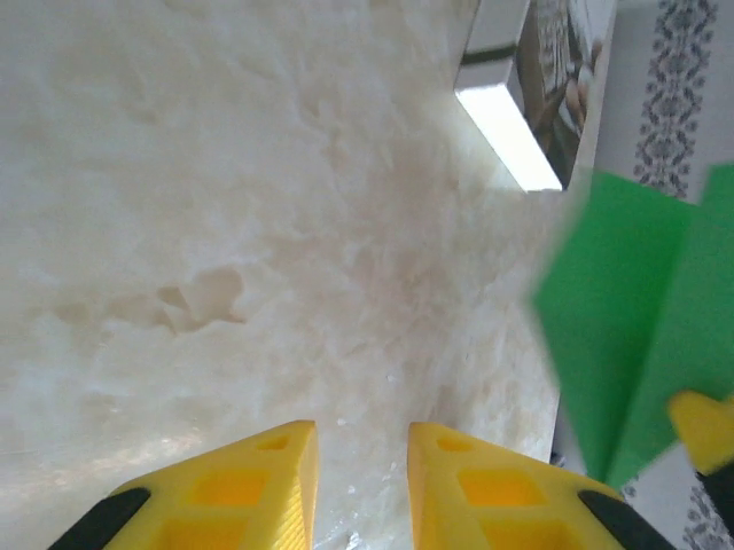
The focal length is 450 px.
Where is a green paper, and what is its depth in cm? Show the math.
Position in the image: (600, 297)
Opposite edges: (571, 421), (632, 182)
Size in the image = sqrt((632 - 571)^2 + (421 - 182)^2) = 247 px
Real size: about 15.7 cm
Depth = focal length * real size / size in the image = 450 * 15.7 / 247 = 28.6 cm
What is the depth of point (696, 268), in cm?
23.2
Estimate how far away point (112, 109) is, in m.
0.159
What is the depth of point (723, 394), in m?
0.237
